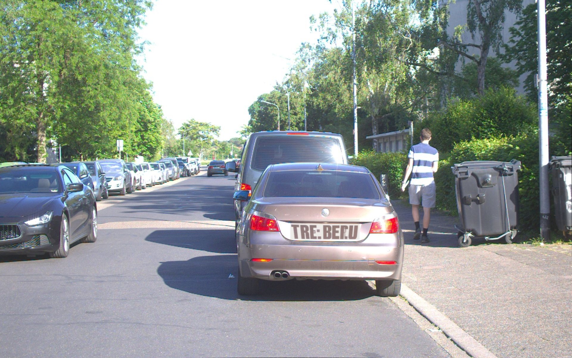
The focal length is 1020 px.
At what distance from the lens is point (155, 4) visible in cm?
7459

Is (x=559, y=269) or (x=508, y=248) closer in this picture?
(x=559, y=269)

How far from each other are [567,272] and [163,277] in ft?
16.6

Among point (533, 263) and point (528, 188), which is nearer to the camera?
point (533, 263)

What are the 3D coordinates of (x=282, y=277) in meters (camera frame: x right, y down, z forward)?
(-0.01, 1.03, 10.37)

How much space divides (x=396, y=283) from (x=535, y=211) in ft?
22.3

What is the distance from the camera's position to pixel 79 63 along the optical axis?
74064 millimetres

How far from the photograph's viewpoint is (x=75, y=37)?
7007cm

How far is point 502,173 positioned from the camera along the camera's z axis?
15.8 metres

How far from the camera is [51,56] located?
73831 millimetres

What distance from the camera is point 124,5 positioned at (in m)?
72.7

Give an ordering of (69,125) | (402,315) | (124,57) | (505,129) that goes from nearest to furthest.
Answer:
(402,315)
(505,129)
(124,57)
(69,125)

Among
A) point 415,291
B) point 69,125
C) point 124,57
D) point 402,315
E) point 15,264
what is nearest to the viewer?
point 402,315

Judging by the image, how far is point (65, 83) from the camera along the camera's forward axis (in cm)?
7063

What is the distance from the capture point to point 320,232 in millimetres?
10507

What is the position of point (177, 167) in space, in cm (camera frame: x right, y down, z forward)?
(-775, -55, 7409)

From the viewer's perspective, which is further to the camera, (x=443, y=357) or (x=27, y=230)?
(x=27, y=230)

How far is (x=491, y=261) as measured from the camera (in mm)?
14143

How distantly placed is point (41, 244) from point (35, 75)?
57.9 m

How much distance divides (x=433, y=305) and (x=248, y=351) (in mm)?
3137

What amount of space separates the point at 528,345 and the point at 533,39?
57432 mm

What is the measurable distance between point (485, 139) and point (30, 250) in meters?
12.4

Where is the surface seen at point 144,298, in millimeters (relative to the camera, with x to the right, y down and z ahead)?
(-1499, 1318, 11008)
